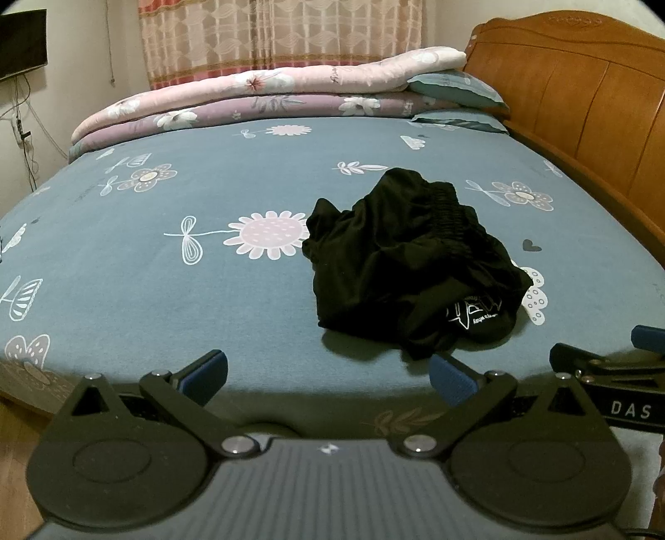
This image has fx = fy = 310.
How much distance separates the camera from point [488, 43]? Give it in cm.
~111.4 centimetres
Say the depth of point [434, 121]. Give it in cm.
~105.8 centimetres
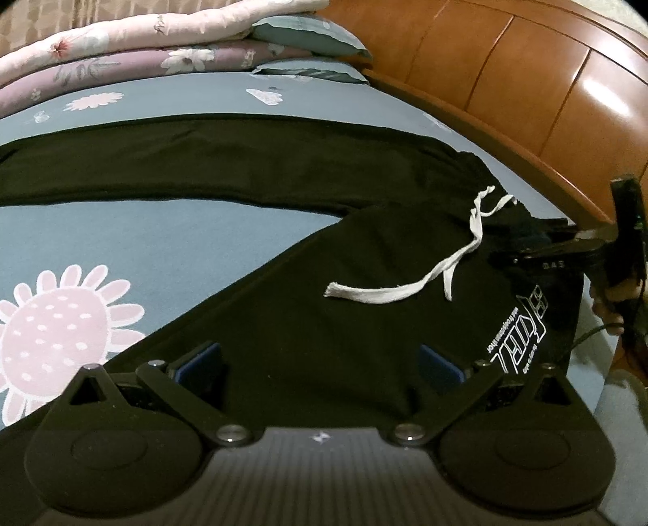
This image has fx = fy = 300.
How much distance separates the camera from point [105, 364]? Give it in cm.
~13.2 centimetres
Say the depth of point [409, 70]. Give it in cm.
~81.2 centimetres
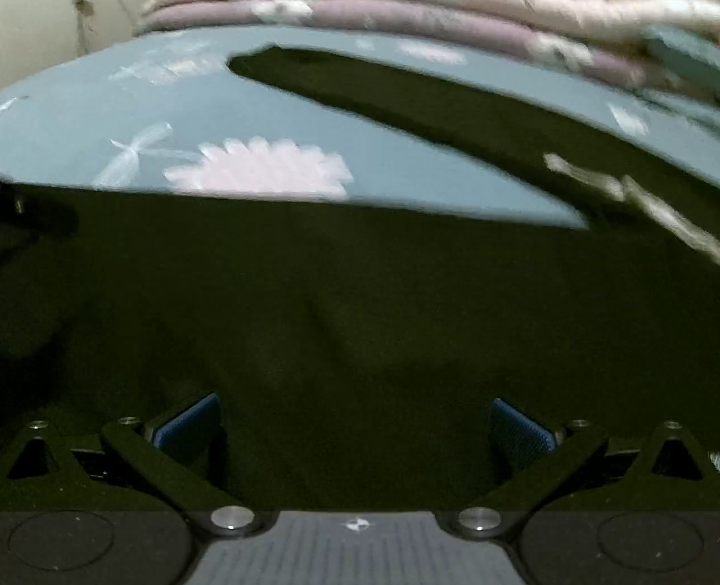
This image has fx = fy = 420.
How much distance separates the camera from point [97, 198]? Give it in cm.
~26.8 centimetres
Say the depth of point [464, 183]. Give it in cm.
~31.2 centimetres
